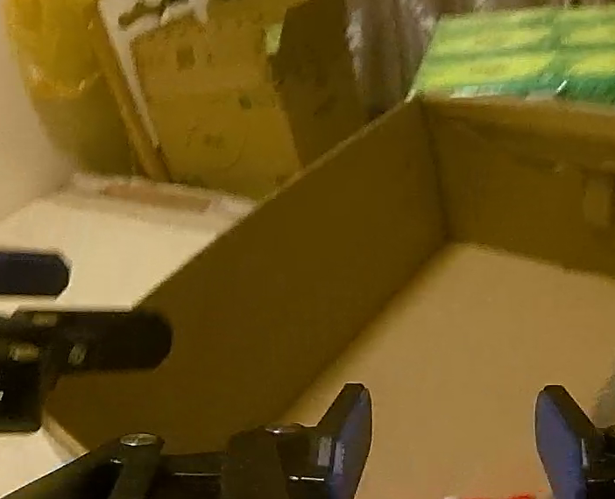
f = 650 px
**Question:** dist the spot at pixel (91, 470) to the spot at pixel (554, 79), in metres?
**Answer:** 0.490

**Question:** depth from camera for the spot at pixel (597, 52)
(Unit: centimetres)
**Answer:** 51.5

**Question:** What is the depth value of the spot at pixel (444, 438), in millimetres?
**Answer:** 349

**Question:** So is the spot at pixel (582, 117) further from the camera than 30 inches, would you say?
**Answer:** No

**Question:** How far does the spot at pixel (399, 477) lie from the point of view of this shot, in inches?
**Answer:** 13.2

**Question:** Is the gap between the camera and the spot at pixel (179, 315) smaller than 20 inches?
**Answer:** Yes

